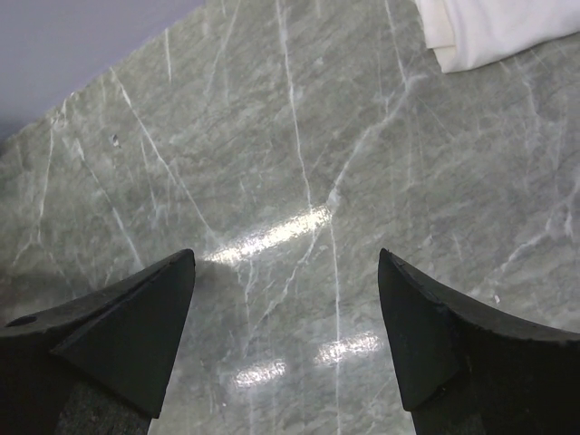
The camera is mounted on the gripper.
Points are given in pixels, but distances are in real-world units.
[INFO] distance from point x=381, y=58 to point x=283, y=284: 0.259 meters
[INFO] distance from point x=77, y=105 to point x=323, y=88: 0.335 meters
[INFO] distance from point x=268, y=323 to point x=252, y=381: 0.075 meters
